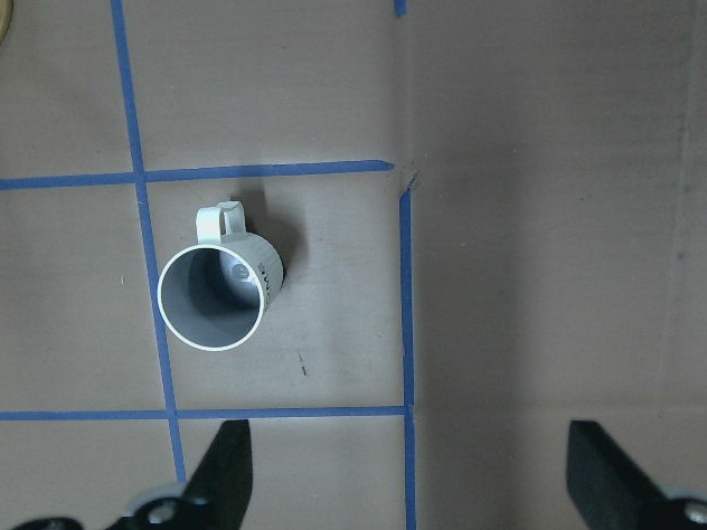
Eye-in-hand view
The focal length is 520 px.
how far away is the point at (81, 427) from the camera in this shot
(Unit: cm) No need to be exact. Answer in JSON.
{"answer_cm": 53}

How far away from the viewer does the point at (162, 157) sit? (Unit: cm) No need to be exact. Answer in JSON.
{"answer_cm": 47}

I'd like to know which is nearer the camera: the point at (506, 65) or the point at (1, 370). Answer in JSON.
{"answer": "point at (506, 65)"}

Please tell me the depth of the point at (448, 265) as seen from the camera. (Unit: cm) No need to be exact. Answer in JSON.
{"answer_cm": 48}

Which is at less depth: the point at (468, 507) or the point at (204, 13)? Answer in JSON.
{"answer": "point at (204, 13)"}

